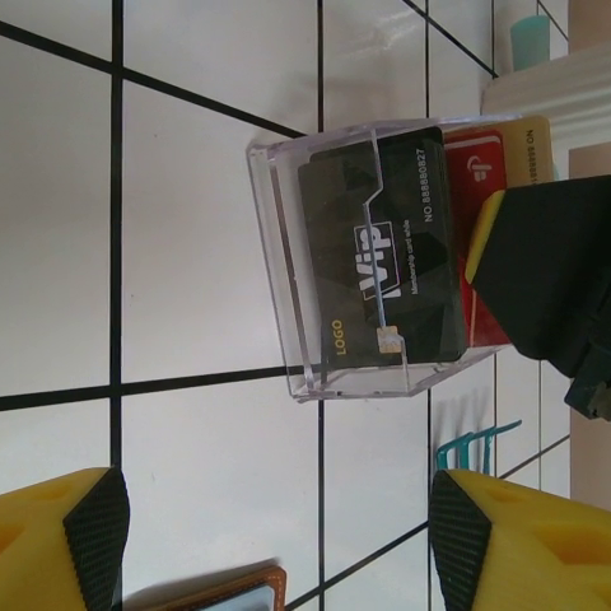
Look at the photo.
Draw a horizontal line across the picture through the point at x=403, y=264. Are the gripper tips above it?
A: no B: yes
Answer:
A
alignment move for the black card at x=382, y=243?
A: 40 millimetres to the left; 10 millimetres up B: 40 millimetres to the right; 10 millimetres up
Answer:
B
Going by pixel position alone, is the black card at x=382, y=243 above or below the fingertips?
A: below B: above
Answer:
B
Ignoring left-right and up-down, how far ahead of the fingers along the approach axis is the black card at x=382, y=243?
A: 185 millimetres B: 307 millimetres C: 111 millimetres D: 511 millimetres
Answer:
C
